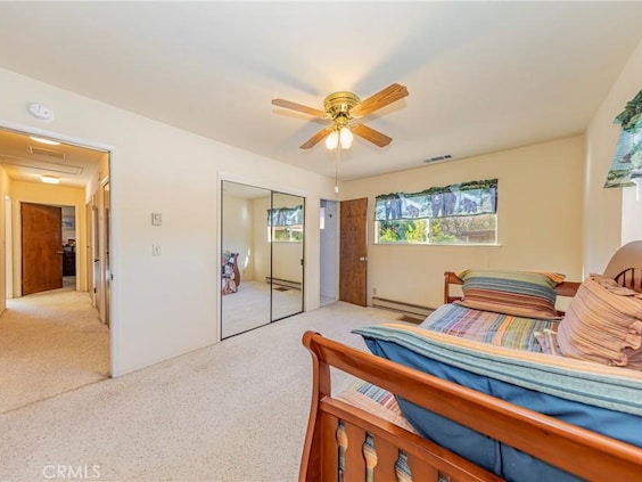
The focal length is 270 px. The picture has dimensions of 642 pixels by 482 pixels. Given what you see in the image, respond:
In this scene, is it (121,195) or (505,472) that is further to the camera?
(121,195)

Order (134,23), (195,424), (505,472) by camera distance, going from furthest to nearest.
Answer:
(195,424) > (134,23) > (505,472)

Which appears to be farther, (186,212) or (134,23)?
(186,212)

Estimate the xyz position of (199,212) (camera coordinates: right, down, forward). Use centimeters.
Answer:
(-141, -33, 312)

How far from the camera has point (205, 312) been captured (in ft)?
10.3

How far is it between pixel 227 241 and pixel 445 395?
11.0ft

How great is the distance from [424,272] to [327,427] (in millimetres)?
3690

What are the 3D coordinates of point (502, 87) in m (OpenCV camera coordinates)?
(1.40, -1.19, 2.13)

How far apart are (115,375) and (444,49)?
11.9 feet

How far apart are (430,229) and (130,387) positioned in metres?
4.17

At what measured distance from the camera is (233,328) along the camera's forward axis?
3.55 metres

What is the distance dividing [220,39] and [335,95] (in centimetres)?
80

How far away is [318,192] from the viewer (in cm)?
484

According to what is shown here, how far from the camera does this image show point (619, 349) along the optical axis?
3.56 feet

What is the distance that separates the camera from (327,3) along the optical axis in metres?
1.38

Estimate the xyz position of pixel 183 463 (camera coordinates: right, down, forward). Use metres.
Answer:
(-0.79, 1.27, 1.54)

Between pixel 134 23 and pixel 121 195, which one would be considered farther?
pixel 121 195

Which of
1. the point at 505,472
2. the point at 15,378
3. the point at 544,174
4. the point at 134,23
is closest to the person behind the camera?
the point at 505,472

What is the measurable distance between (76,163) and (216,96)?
10.4 ft

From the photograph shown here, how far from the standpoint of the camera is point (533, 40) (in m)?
1.65

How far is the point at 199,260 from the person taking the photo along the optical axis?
312 cm

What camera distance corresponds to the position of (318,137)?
2.37m

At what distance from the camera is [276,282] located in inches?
168
